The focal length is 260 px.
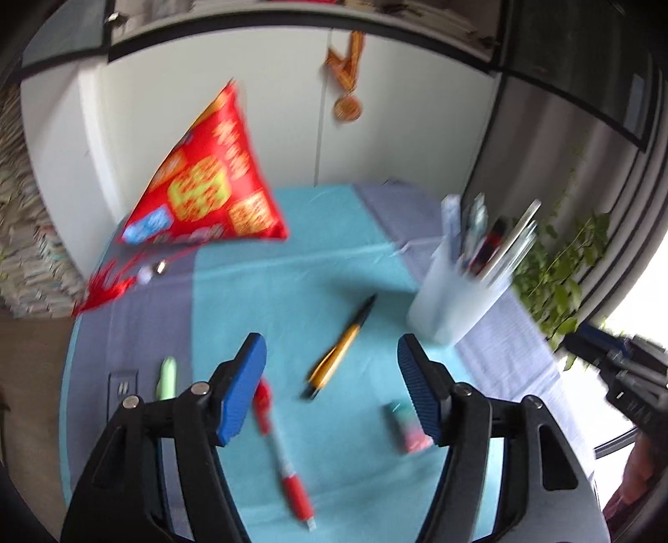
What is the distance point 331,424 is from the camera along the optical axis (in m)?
0.181

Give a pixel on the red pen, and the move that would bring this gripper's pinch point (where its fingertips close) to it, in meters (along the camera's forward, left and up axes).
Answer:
(281, 450), offset (0.030, 0.041, -0.102)

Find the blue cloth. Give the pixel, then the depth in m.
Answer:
[334,267], 0.301 m

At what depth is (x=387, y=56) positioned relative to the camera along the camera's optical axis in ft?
1.412

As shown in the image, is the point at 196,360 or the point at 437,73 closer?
the point at 196,360

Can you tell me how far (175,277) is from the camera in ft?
0.857

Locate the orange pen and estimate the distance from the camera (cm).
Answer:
(340, 349), 22.3 cm

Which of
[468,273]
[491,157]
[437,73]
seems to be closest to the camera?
[468,273]

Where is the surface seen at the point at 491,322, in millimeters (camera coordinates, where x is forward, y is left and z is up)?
(267, -190, -61)

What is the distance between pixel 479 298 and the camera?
0.597ft

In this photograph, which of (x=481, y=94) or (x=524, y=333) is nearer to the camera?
(x=524, y=333)

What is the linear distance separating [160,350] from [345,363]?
18.0cm

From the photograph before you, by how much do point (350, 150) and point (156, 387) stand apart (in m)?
0.631

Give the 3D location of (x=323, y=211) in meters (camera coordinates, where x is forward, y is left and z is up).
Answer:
(0.381, 0.017, 0.093)

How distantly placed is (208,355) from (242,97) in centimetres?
51.1

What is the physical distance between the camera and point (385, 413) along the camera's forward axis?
0.190 m

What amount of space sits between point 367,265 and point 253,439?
0.746ft

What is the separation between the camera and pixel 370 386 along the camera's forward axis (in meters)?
0.208

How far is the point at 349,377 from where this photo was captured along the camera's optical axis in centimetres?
21.2

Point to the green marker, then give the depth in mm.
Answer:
[167,375], 176 mm

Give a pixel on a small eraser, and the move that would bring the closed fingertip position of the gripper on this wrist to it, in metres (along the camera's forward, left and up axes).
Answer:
(409,425), offset (0.043, -0.060, -0.088)

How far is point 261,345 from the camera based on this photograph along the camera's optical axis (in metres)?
0.107
